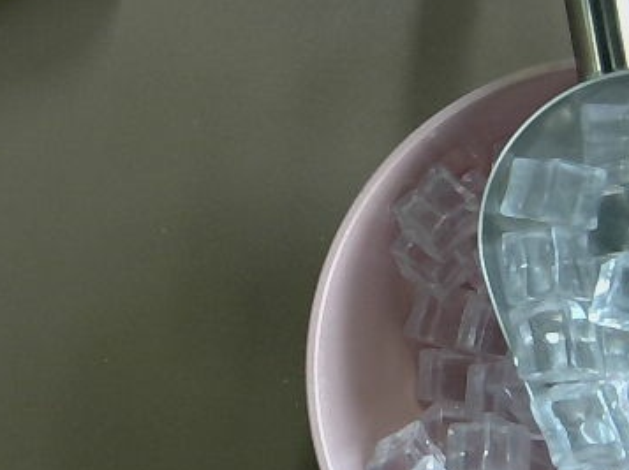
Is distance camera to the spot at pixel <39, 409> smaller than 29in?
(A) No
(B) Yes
(B)
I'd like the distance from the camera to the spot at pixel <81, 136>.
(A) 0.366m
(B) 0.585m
(A)
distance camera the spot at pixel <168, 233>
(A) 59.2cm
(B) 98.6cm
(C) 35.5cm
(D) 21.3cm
(C)
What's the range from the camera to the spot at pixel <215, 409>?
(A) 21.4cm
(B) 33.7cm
(B)
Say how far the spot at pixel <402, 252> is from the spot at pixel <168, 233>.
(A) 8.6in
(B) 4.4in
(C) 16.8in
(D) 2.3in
(B)
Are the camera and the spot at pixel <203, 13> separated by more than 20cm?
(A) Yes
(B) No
(A)
